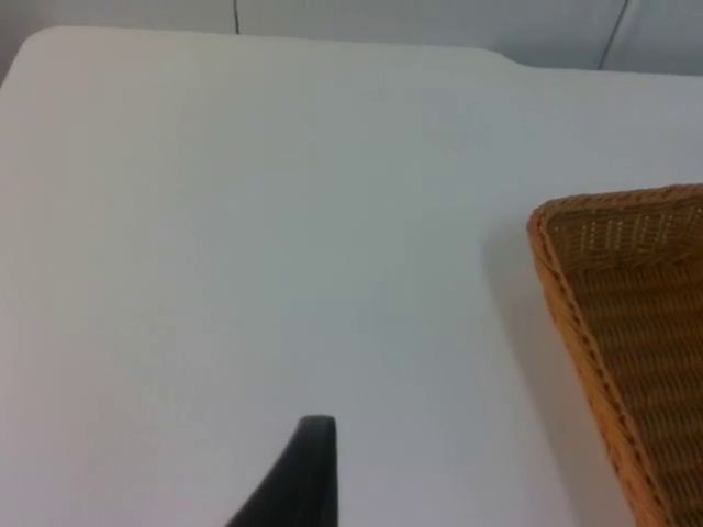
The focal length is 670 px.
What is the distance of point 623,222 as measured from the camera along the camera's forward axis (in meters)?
0.530

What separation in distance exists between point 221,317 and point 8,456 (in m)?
0.164

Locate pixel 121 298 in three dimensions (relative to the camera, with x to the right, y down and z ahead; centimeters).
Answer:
(-17.7, 1.7, 51.2)

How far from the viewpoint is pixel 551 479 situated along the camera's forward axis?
0.450 meters

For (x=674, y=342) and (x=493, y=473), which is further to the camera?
(x=674, y=342)

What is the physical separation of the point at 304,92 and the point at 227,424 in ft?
1.172

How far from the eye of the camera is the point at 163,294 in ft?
1.692

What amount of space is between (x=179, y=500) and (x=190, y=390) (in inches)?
2.98

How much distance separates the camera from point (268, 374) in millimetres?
481

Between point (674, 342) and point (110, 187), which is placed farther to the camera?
point (110, 187)

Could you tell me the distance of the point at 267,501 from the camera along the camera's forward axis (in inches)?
3.42

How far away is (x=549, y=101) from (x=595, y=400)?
0.367 metres

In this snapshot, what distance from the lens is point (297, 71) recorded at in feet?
2.266

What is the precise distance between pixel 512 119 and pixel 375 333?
29.2 cm

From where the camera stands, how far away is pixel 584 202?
51.7 centimetres

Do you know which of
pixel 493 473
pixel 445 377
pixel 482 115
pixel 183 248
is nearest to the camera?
pixel 493 473

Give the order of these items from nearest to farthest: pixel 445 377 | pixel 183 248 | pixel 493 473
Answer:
1. pixel 493 473
2. pixel 445 377
3. pixel 183 248

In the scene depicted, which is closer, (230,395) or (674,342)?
(230,395)

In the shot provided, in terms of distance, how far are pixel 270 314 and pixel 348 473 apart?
0.136 metres

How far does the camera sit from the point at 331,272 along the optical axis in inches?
21.25

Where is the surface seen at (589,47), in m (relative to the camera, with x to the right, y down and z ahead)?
(0.254, -0.248, 0.739)

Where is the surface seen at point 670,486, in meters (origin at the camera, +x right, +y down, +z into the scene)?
(0.205, 0.138, 0.443)

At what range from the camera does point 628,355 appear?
501mm
